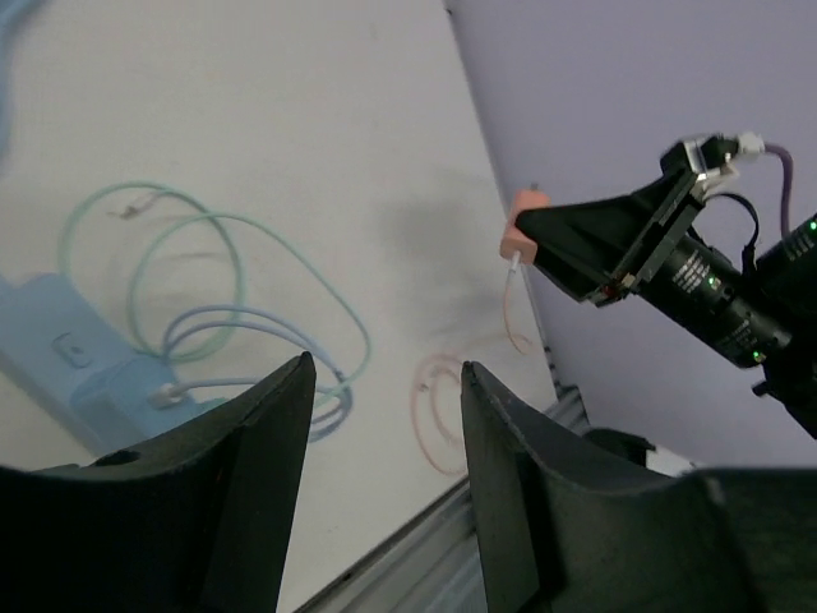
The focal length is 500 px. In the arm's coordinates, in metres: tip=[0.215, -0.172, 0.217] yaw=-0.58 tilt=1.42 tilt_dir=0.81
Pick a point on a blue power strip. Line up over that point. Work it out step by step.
Blue power strip: at (64, 354)
Where the gripper would land: (95, 444)
Offset right in the image: about -0.035 m
Offset up in the image: about 0.035 m
Image right, in the arm's axes = (cos(yaw), sin(yaw)) = (cos(-0.58), sin(-0.58)) = (0.836, -0.548)
Image up, in the arm's axes = (-sin(yaw), cos(yaw)) = (0.548, 0.836)
Move = offset right * image right + offset up * image up = -0.035 * (0.836, -0.548) + 0.035 * (0.548, 0.836) = (-0.010, 0.048) m
New position = tip + move = (0.215, -0.172) + (-0.010, 0.048) = (0.205, -0.124) m
Length of the move = sqrt((-0.010)^2 + 0.048^2) = 0.049 m
Lined up before moving (within 0.02 m)? 0.049 >= 0.02, so no
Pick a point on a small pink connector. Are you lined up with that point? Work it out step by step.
Small pink connector: at (515, 243)
Where the gripper would land: (95, 444)
Offset right in the image: about 0.213 m
Offset up in the image: about 0.179 m
Image right, in the arm's axes = (cos(yaw), sin(yaw)) = (cos(-0.58), sin(-0.58)) = (0.836, -0.548)
Image up, in the arm's axes = (-sin(yaw), cos(yaw)) = (0.548, 0.836)
Move = offset right * image right + offset up * image up = 0.213 * (0.836, -0.548) + 0.179 * (0.548, 0.836) = (0.276, 0.033) m
New position = tip + move = (0.215, -0.172) + (0.276, 0.033) = (0.491, -0.139) m
Length of the move = sqrt(0.276^2 + 0.033^2) = 0.278 m
Lined up (within 0.02 m)? 0.278 >= 0.02, so no
